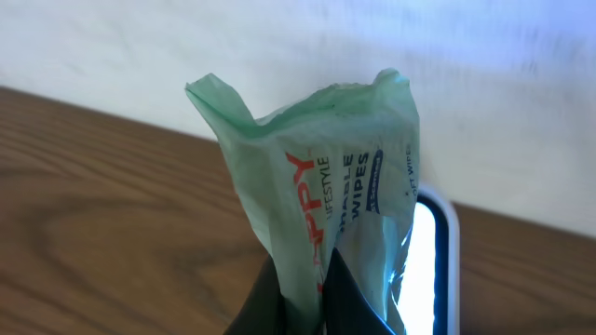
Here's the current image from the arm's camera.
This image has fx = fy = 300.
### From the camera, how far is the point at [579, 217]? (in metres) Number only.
0.22

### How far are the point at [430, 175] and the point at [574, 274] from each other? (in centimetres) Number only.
14

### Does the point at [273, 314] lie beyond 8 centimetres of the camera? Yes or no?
no

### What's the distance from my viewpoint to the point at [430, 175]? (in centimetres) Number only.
23

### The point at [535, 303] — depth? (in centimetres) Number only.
22

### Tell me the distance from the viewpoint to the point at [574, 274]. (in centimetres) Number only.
23

